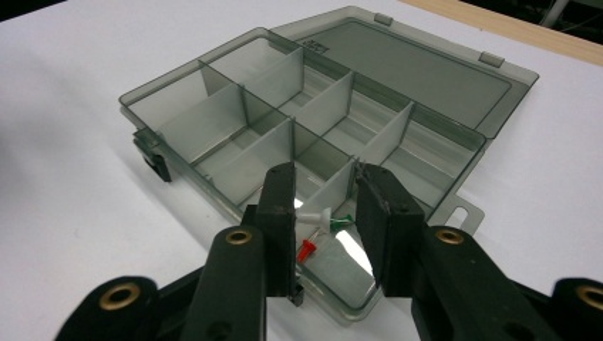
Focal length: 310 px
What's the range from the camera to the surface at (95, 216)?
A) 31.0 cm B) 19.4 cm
B

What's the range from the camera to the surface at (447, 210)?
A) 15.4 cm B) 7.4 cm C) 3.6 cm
A

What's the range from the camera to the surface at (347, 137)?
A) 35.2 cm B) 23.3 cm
B

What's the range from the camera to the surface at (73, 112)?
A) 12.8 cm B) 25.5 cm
B

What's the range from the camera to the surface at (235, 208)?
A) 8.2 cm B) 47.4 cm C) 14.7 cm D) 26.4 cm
C

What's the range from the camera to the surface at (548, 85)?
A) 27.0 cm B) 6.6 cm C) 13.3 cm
A

